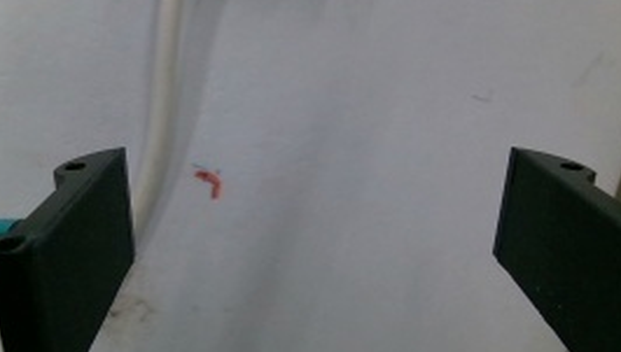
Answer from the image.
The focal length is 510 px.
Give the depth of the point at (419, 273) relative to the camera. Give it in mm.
roughly 186 millimetres
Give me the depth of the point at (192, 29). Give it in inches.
roughly 6.7 inches
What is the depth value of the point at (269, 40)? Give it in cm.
roughly 17.4 centimetres
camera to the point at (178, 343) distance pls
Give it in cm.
roughly 17.2 centimetres
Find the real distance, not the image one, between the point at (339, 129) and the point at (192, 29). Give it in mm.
roughly 61 millimetres
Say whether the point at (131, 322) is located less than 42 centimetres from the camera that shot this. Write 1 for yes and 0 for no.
1
